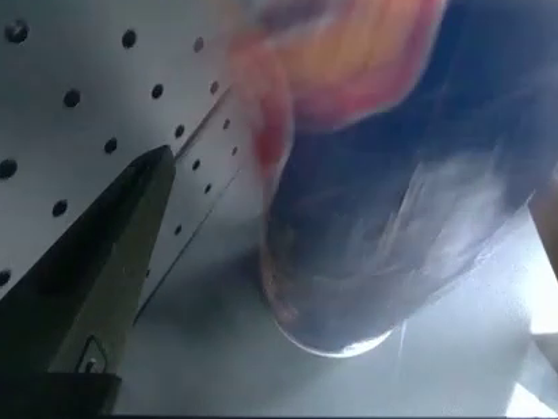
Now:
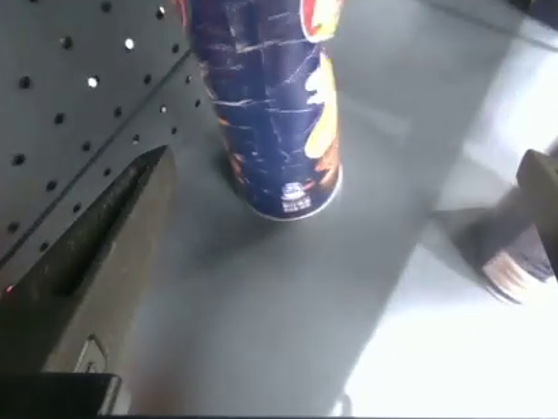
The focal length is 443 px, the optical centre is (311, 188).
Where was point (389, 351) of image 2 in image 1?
out of view
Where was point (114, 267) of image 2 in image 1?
on the gripper
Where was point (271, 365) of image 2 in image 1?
out of view
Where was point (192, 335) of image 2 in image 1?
out of view
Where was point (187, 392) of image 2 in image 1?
out of view
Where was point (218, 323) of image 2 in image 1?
out of view
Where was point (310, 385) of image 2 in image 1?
out of view
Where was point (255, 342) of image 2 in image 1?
out of view
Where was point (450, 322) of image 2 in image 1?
out of view
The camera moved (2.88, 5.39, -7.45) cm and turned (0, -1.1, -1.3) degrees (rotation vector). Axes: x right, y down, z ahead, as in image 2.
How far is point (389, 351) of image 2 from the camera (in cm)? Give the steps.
In image 1: out of view, so can't triangulate
Depth: about 23.4 cm
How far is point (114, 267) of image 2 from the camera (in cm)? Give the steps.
In image 1: it moves with the camera, so can't triangulate
Depth: about 8.7 cm
